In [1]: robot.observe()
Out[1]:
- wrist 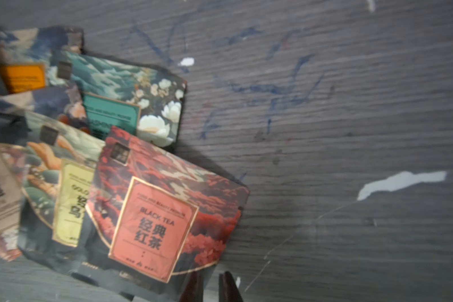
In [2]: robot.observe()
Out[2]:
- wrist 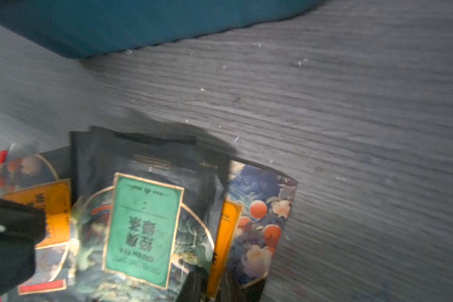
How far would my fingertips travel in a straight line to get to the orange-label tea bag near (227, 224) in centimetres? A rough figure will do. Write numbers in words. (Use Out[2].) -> Three centimetres
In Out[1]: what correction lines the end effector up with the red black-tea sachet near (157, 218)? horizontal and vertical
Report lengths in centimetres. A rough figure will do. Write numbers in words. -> Three centimetres to the left, three centimetres up
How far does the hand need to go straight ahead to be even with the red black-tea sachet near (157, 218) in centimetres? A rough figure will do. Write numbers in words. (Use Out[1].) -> One centimetre
